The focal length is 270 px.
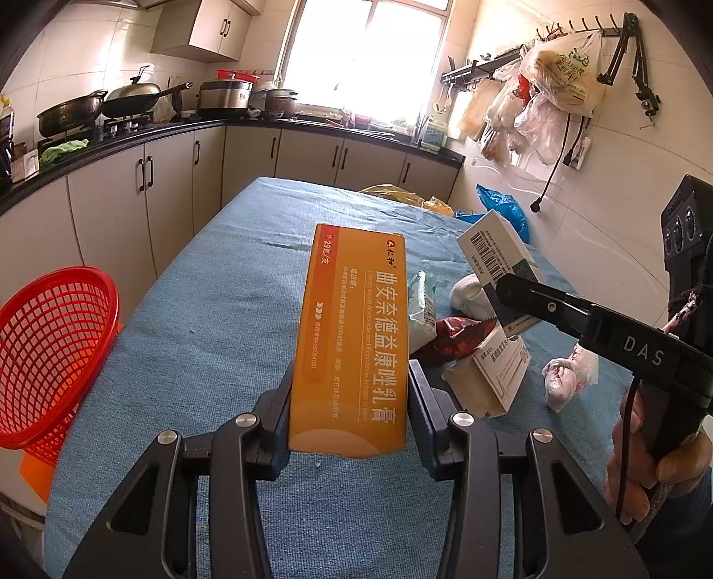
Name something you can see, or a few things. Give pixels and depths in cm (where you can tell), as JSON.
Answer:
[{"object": "orange medicine box", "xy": [354, 339], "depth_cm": 10.6}, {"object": "crumpled plastic bag", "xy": [571, 374], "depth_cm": 18.1}, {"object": "blue table", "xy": [213, 321], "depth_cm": 18.9}, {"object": "open white carton", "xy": [495, 374], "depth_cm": 17.3}, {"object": "red mesh basket", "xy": [48, 352]}, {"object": "red wrapper", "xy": [455, 339], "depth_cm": 16.8}]

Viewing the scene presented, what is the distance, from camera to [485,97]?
1029 millimetres

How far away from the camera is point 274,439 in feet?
0.23

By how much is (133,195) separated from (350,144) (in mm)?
1153

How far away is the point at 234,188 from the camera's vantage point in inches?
59.86

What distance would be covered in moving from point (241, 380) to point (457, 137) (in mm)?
1865

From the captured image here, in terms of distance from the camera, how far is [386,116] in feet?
5.75

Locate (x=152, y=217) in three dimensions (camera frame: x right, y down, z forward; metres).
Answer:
(-0.847, -0.328, 0.883)

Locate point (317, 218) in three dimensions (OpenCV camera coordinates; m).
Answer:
(-0.054, -0.115, 0.391)

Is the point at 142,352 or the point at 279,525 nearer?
the point at 279,525

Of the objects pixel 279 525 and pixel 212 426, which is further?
pixel 212 426

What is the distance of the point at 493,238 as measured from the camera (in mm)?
153

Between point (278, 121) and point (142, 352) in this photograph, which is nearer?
point (142, 352)

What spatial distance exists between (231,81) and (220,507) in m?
1.82

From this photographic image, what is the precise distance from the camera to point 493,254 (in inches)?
6.02

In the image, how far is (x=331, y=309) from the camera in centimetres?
11.0

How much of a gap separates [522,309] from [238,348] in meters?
0.18

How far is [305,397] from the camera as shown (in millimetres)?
90
